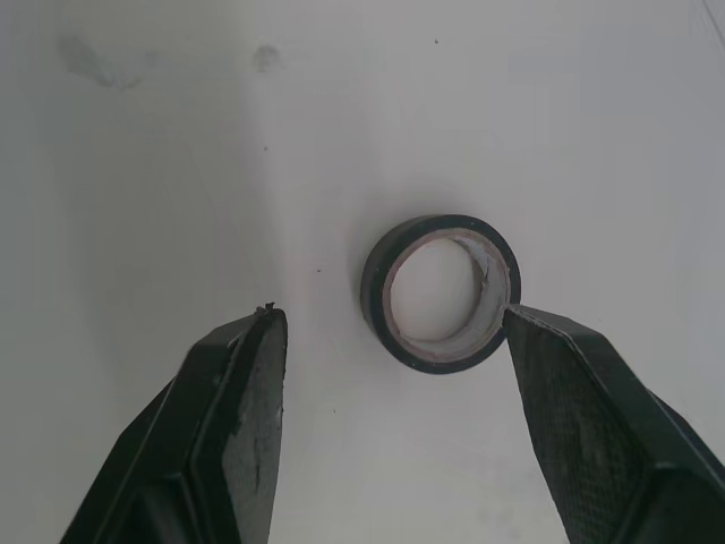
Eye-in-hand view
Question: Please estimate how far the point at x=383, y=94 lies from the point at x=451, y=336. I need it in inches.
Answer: The distance is about 3.3 inches.

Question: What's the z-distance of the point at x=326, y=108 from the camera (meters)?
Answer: Depth: 0.139 meters.

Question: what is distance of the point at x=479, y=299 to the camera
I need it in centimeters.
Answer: 15.5 centimeters or so.

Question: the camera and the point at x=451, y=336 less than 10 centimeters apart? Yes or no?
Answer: no

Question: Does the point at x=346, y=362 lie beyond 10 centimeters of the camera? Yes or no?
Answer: yes

